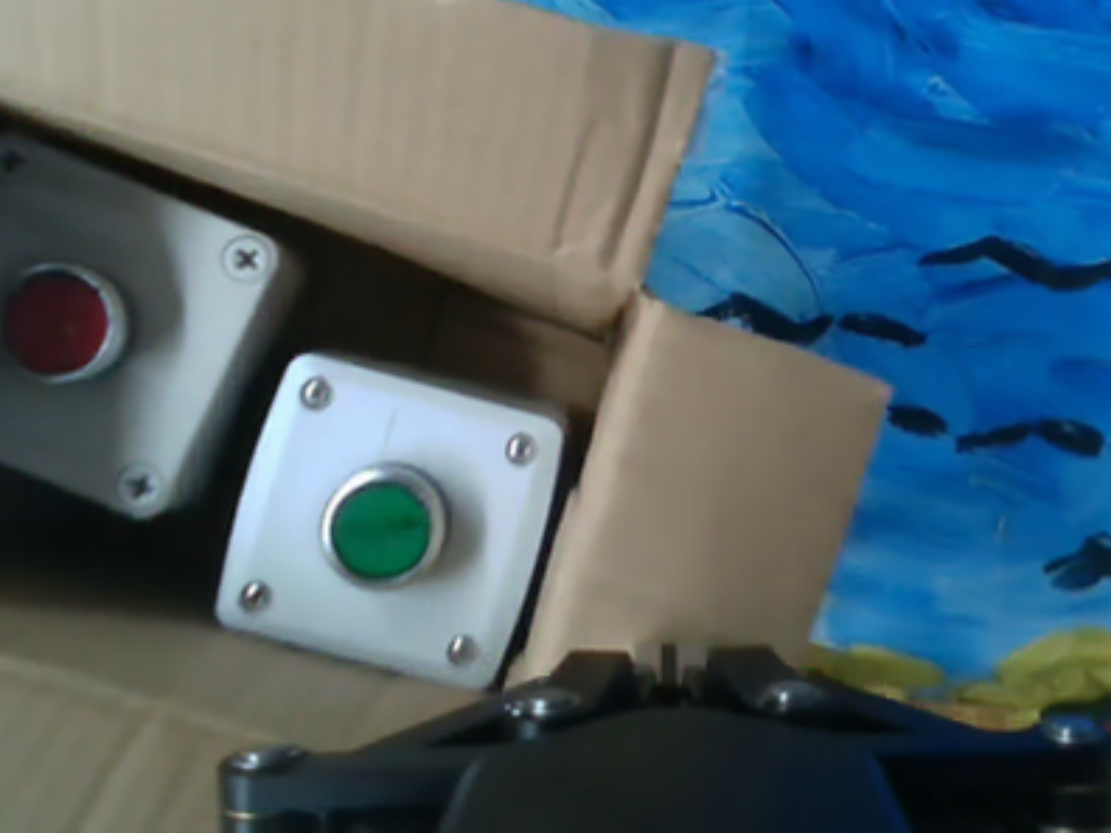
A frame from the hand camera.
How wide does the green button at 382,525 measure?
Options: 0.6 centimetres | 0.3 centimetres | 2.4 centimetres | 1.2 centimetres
2.4 centimetres
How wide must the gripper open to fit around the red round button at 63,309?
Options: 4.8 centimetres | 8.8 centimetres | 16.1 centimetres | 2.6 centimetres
2.6 centimetres
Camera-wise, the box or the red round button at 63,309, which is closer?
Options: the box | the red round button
the box
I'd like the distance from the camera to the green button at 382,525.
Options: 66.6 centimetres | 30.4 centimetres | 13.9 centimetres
30.4 centimetres
